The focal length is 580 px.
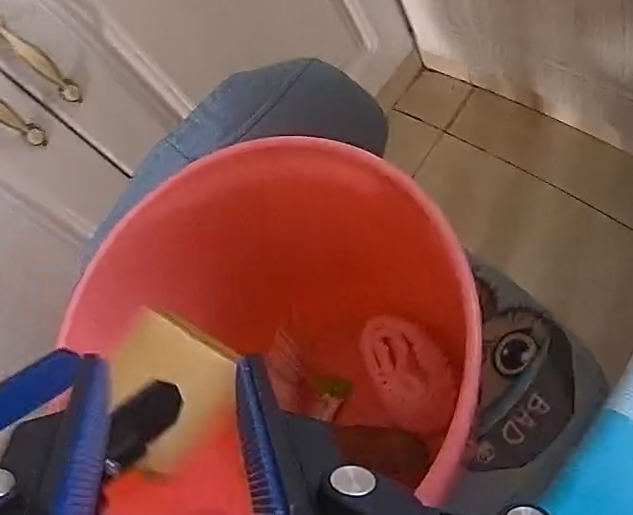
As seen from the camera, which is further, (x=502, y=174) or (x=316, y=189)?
(x=502, y=174)

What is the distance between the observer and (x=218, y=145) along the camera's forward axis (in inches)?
14.01

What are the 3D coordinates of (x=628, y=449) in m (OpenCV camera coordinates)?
(0.070, 0.041, 0.107)

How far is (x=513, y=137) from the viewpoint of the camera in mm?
798

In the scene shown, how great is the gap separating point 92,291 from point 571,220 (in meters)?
0.633

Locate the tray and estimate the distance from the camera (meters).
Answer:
(197,358), 0.225 meters

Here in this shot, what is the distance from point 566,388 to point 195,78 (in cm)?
45.1

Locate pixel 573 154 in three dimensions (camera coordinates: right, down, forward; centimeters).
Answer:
(36.9, -13.6, 75.1)

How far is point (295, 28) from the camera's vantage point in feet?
2.062

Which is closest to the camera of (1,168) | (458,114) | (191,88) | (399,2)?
(1,168)

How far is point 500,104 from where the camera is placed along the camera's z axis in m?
0.824

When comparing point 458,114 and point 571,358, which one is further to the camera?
point 458,114

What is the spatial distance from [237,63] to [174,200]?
0.342 meters

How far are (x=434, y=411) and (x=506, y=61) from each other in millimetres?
496

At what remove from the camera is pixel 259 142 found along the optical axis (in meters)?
0.285

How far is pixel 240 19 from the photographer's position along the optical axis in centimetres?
56.7

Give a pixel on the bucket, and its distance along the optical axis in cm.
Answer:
[267,189], 30.7 cm

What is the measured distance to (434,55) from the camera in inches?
31.54

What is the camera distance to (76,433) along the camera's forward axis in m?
0.083
